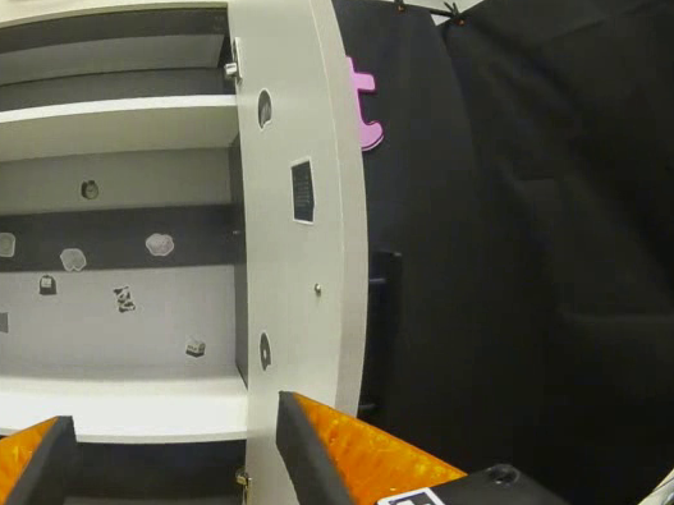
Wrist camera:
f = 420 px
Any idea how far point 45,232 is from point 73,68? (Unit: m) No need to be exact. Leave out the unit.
0.34
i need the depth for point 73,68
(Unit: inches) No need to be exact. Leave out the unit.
20
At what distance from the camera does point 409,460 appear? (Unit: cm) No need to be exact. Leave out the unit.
11
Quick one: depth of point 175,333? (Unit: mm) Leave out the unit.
701
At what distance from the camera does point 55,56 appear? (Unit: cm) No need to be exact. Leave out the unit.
45
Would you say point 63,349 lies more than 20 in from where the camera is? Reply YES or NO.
YES.
